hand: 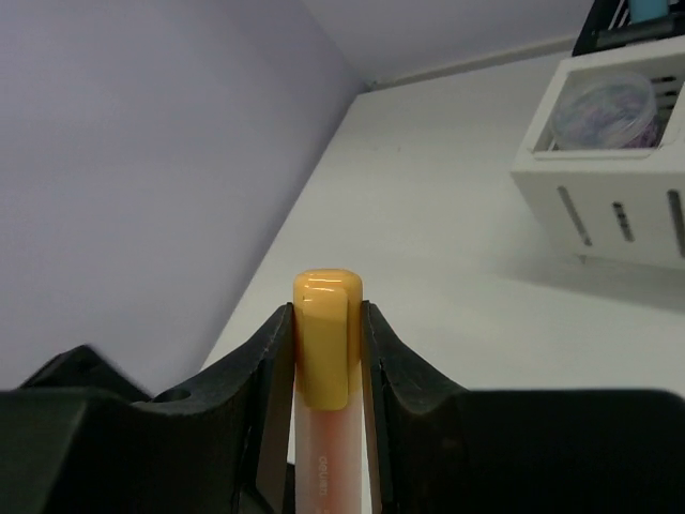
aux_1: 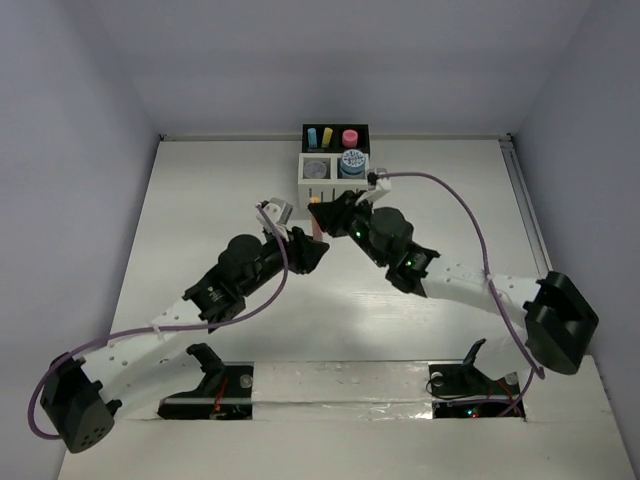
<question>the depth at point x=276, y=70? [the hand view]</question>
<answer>69.5cm</answer>
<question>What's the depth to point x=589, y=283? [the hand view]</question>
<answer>35.2cm</answer>
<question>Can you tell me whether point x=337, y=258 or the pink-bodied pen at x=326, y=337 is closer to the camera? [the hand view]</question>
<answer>the pink-bodied pen at x=326, y=337</answer>
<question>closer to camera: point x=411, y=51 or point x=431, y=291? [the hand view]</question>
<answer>point x=431, y=291</answer>
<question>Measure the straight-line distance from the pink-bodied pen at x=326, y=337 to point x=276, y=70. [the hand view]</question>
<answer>66.2cm</answer>
